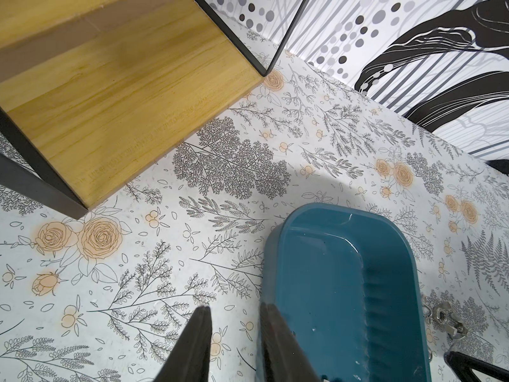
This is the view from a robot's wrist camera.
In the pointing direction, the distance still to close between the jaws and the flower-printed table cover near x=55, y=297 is 7.0 cm.
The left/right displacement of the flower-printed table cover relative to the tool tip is 15.9 cm to the left.
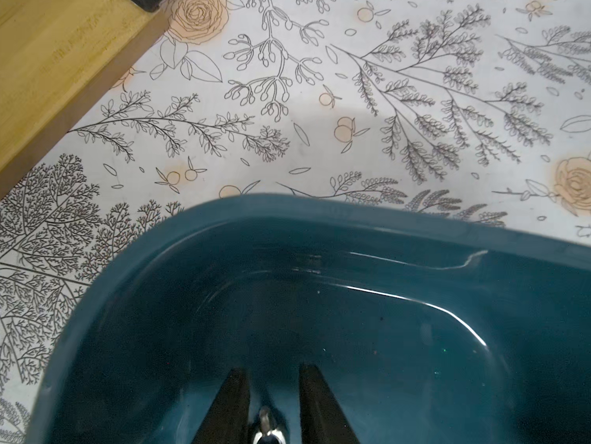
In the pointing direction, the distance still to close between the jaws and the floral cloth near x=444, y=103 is 8.4 cm.
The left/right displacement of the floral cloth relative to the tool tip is 9.0 cm to the right.
